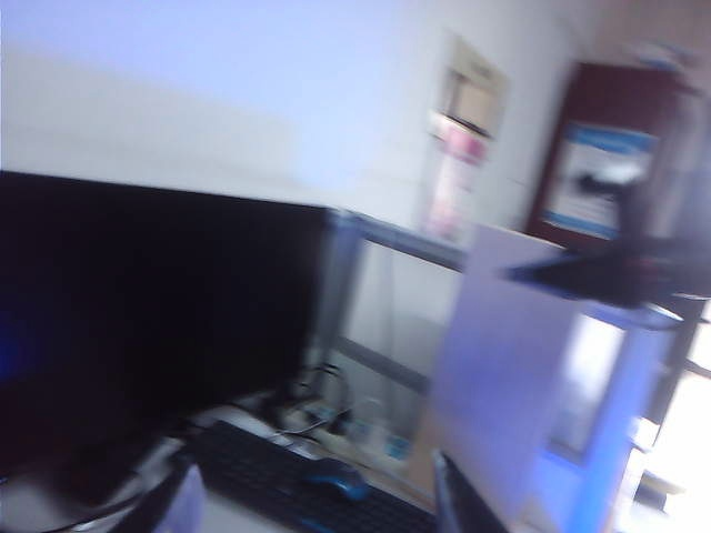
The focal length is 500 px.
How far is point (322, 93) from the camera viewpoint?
0.952 metres

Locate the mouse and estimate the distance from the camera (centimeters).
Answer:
(339, 483), 71.8 centimeters

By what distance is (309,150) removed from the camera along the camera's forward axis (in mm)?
976

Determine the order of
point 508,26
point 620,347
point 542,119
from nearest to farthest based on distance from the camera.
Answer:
point 620,347 → point 508,26 → point 542,119

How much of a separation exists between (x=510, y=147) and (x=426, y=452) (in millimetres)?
1179

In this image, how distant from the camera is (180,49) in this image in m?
0.701

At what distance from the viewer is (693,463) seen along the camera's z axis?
1420mm

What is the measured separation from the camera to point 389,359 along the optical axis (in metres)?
1.068

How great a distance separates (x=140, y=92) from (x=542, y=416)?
2.450ft

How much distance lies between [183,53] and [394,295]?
0.589 metres

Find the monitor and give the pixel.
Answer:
(157, 322)

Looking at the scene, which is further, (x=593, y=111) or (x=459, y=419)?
(x=593, y=111)

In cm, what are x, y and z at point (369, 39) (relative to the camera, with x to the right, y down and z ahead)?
(0.9, -45.3, 100.4)

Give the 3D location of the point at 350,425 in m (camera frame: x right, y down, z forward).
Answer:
(-0.028, 0.309, 0.986)

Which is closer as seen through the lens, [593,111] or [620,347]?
[620,347]

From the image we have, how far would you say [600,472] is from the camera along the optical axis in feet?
2.771

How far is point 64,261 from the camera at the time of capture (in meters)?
0.527

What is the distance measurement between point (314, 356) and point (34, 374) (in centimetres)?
64.5

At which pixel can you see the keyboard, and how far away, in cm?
(279, 483), 72.5 cm

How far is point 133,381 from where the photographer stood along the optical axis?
63.7 centimetres
